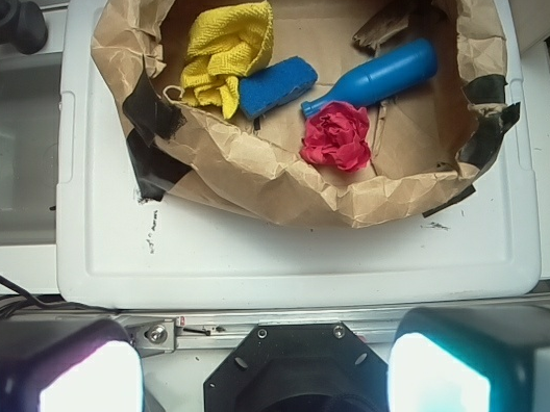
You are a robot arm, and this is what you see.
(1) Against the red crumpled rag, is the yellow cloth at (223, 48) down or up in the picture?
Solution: up
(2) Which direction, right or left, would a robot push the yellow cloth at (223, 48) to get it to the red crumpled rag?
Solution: right
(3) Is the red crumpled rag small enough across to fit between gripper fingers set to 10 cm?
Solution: Yes
